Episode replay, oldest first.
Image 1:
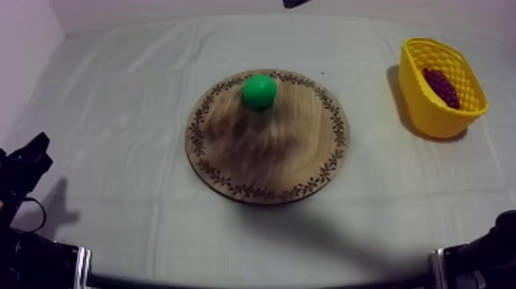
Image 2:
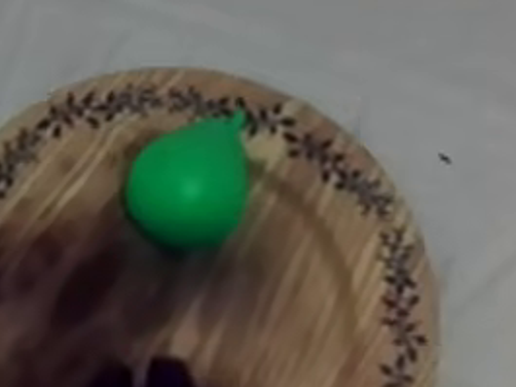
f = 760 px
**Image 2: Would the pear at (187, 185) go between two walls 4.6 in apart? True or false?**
true

